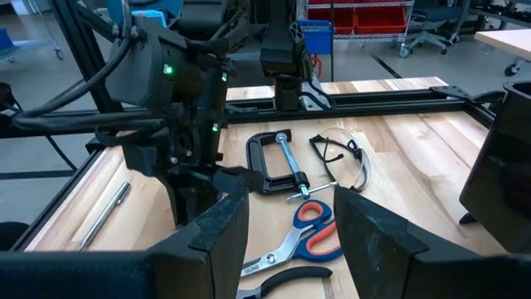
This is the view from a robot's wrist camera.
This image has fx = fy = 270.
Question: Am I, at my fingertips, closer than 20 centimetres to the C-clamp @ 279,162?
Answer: nope

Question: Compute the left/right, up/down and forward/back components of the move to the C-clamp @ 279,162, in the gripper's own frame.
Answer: right by 1.0 centimetres, down by 11.8 centimetres and forward by 31.0 centimetres

